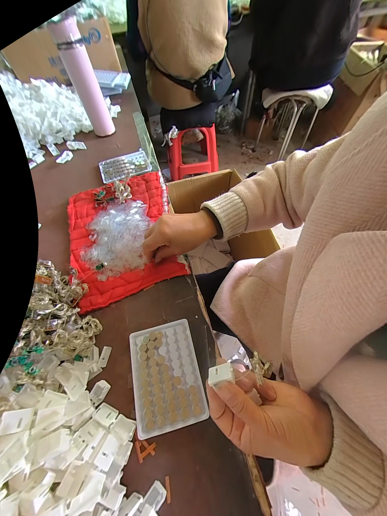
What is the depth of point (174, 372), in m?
0.270
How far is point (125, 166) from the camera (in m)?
0.514
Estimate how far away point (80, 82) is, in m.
0.498
